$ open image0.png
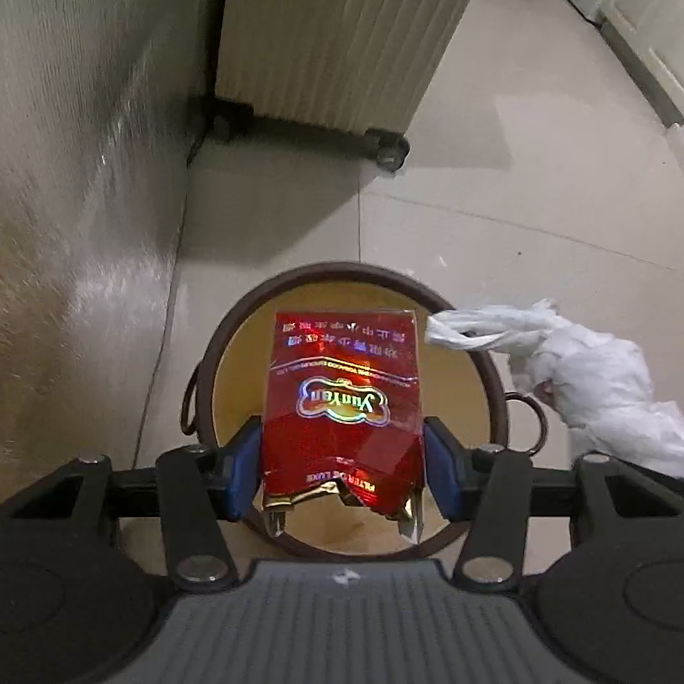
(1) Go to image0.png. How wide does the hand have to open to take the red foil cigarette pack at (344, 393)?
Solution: 0.049 m
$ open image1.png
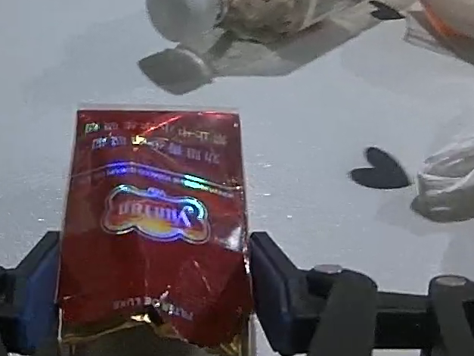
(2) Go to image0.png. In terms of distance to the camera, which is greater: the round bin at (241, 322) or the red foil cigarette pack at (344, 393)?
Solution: the round bin
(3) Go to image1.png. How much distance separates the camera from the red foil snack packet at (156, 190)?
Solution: 0.148 m
